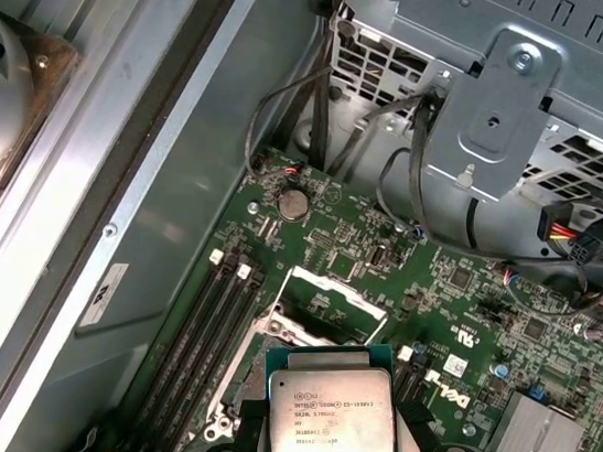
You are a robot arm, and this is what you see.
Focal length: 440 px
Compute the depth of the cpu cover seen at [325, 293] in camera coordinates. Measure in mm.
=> That's 294 millimetres.
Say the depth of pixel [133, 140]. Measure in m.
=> 0.153 metres.
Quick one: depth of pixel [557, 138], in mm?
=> 237 millimetres from the camera.
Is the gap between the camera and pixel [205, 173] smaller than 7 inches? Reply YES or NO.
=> NO
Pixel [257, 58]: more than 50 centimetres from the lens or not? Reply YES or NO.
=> NO
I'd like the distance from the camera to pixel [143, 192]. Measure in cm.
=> Roughly 15.3 centimetres from the viewpoint.
